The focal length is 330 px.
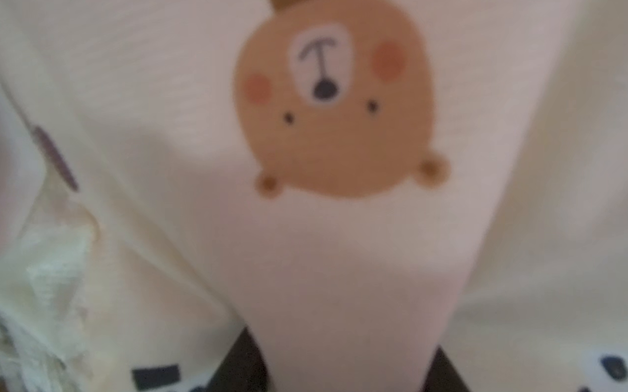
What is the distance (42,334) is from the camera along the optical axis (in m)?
0.133

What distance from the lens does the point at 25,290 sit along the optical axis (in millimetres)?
131

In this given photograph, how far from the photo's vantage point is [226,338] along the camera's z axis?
115 mm

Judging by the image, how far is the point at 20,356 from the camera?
0.138 m

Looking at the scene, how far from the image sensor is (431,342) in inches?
3.47

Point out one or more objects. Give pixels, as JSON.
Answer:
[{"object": "tiny-bear pillowcase", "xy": [531, 116]}]

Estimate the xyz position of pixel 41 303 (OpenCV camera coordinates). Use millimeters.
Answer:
(-97, 35, 130)

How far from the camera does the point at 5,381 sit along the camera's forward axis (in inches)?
5.55

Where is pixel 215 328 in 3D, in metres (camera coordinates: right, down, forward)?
(-0.031, 0.039, 0.115)

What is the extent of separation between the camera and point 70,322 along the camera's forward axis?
125 mm

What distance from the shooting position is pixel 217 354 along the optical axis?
0.383 ft
